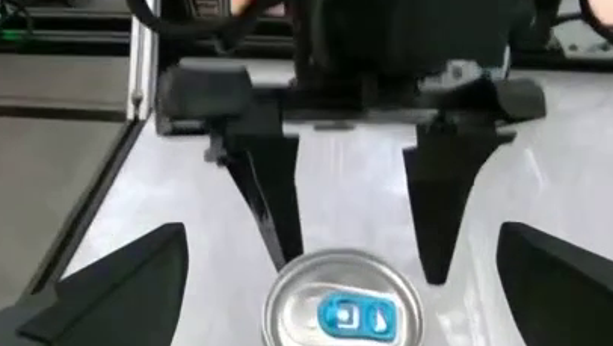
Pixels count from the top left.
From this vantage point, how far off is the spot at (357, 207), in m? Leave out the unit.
0.373
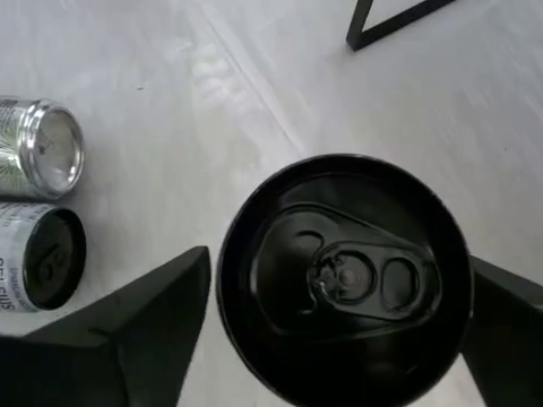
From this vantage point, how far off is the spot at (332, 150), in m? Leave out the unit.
0.246
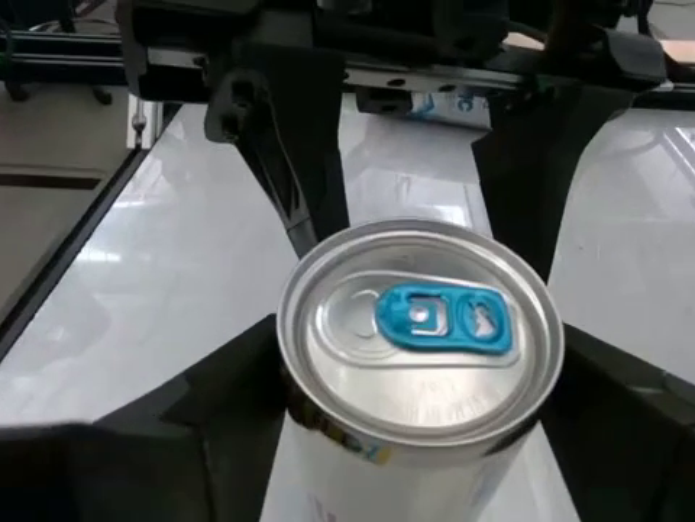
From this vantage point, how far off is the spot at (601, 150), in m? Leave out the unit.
0.377
